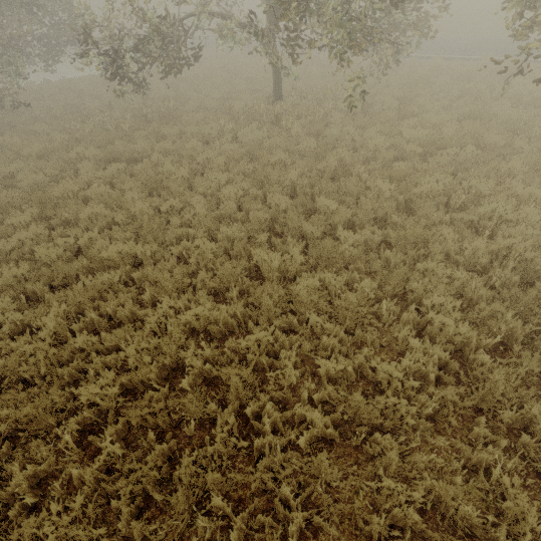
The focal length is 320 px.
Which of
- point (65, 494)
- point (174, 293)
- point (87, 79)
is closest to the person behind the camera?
point (65, 494)

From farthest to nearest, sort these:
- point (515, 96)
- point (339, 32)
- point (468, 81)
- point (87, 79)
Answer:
point (87, 79)
point (468, 81)
point (515, 96)
point (339, 32)

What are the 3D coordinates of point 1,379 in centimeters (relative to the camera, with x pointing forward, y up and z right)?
(473, -173, -424)

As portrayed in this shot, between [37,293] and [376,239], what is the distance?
22.7 ft

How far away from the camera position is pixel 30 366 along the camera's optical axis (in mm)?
4396

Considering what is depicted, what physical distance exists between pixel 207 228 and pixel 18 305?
4011 millimetres

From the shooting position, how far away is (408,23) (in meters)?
11.7

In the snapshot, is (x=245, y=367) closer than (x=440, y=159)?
Yes

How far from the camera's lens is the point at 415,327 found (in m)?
5.06

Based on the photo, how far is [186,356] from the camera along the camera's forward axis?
178 inches

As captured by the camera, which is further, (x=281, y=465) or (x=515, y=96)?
(x=515, y=96)

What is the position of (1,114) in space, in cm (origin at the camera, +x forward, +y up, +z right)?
(1578, 778, -1354)

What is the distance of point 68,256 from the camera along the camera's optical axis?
22.6ft

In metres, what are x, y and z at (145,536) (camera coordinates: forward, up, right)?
(3.19, -2.83, -1.34)

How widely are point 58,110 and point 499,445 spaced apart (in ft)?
66.8

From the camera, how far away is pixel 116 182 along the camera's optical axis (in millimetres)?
9704

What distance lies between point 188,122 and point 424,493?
548 inches

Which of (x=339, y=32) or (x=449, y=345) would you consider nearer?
(x=449, y=345)

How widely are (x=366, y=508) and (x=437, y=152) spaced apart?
9.29 m

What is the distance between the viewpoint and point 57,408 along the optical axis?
399 centimetres

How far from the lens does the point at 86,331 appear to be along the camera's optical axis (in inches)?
199

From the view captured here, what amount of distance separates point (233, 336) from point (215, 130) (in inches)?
345

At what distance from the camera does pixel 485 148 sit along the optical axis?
991 cm
